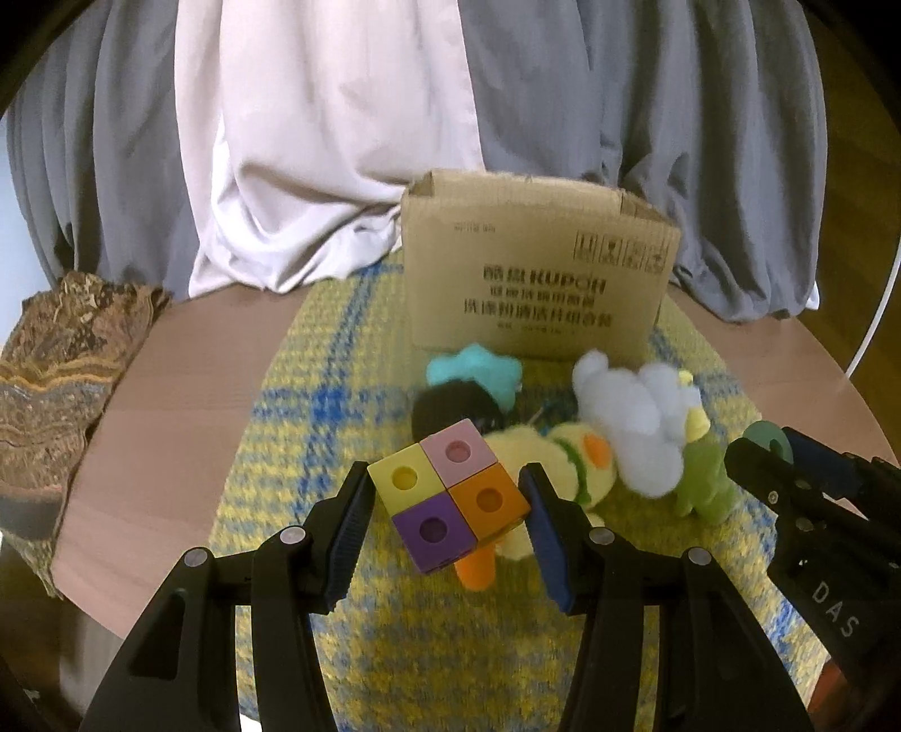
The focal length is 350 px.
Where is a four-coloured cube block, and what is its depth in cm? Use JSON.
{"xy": [449, 496], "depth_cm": 10.3}
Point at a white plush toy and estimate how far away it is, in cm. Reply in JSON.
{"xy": [639, 410], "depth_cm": 21.1}
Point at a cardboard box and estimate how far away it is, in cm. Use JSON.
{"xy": [517, 265], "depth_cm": 26.2}
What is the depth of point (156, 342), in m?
0.395
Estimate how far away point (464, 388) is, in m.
0.225
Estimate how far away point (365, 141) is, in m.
0.396
